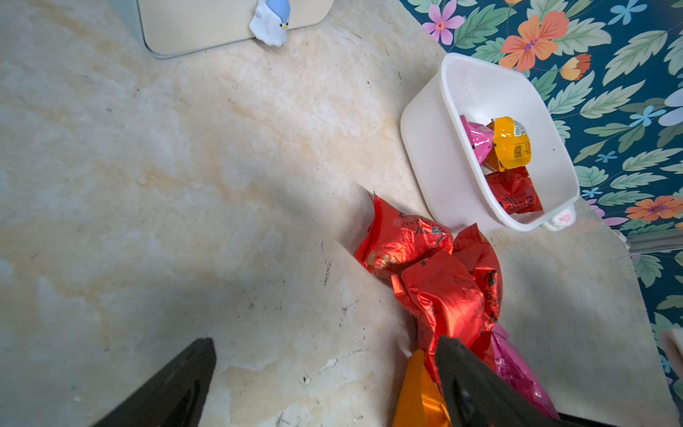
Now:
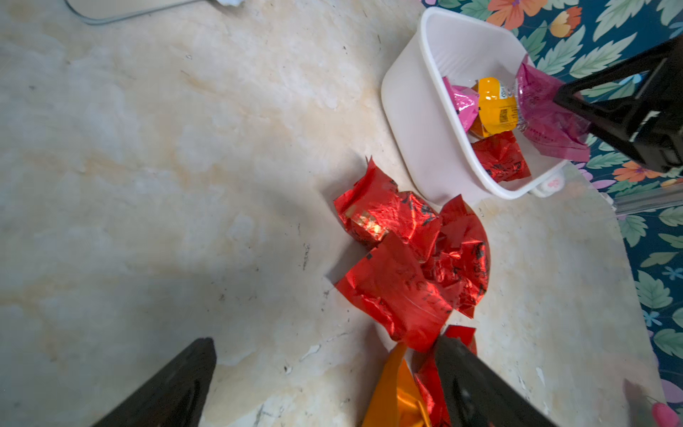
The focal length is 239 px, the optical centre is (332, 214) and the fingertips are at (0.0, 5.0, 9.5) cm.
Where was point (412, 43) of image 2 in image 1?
[432, 83]
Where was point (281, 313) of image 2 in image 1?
[302, 325]
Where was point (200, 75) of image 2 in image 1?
[243, 103]
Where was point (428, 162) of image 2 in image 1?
[443, 191]
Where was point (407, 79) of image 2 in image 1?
[425, 114]
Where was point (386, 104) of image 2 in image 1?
[404, 135]
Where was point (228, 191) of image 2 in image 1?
[262, 208]
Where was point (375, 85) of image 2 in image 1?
[395, 117]
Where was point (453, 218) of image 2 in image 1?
[467, 245]
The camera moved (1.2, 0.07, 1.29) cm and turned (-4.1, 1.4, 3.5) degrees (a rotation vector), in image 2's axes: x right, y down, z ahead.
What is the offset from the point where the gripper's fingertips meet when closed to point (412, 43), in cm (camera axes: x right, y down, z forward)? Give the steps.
Match in image 1: (432, 83)
Lens distortion: small, but non-square pixels can throw off triangulation
Depth by eye: about 19.2 cm
Right of the camera: about 6.5 cm
Down from the camera: about -12.9 cm
From the fingertips = (right, down, depth) - fingertips = (6.5, -12.9, 19.2) - (0.0, 5.0, 9.5) = (6.5, -17.9, 9.7) cm
Is that point where the fingertips would close? no
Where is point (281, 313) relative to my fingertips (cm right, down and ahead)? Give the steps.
Match in image 1: (302, 325)
Lens distortion: small
Without the rotation = (302, 325) rotated by (4.1, -1.4, -3.5) degrees = (303, 307)
Parallax in x = 303 - 281 = 22 px
Pixels from centre = 303 - 332 = -29 px
Depth = (focal length * move right - pixels from centre * move ahead) / parallax = (239 * 1.2 - (-29) * 1.29) / 22 = (286.8 - (-37.41)) / 22 = 324.21 / 22 = 14.7 cm
Right of the camera: about -3.1 cm
Down from the camera: about 5.7 cm
From the fingertips = (right, down, depth) - fingertips = (-3.1, 5.7, 14.7) - (0.0, 5.0, 9.5) = (-3.1, 0.7, 5.2) cm
Is that point where the fingertips would close? no
